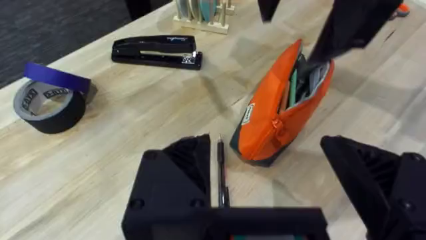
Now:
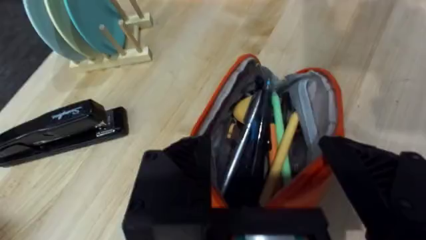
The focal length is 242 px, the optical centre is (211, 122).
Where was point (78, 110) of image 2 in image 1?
[185, 39]
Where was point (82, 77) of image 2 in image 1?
[178, 28]
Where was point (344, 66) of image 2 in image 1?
[348, 78]
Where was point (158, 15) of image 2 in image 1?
[239, 9]
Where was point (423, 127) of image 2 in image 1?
[382, 124]
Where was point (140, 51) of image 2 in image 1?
[223, 25]
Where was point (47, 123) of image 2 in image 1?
[162, 40]
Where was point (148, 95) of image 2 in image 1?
[219, 52]
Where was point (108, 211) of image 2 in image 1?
[175, 106]
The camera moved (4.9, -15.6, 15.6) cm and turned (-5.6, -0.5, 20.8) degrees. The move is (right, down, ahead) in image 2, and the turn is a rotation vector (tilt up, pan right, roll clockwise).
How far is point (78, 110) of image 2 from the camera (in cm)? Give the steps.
In image 1: (185, 39)
Lens distortion: small
Corrected for the turn = (185, 39) rotated by (5.6, 0.5, -20.8) degrees = (153, 27)
Parallax in y = 27 - 110 = -83 px
Pixels from centre = 27 - 122 = -95 px
Depth = (focal length * move down - pixels from centre * move ahead) / parallax = (242 * (-15.6) - (-95) * 15.6) / (-83) = (-3775.2 - (-1482)) / (-83) = -2293.2 / (-83) = 27.6 cm
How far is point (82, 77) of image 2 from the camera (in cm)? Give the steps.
In image 1: (178, 28)
Lens distortion: small
Corrected for the turn = (178, 28) rotated by (5.6, 0.5, -20.8) degrees = (142, 19)
Parallax in x = 142 - 82 = 60 px
Pixels from centre = 142 - 211 = -69 px
Depth = (focal length * move right - pixels from centre * move ahead) / parallax = (242 * 4.9 - (-69) * 15.6) / 60 = (1185.8 - (-1076.4)) / 60 = 2262.2 / 60 = 37.7 cm
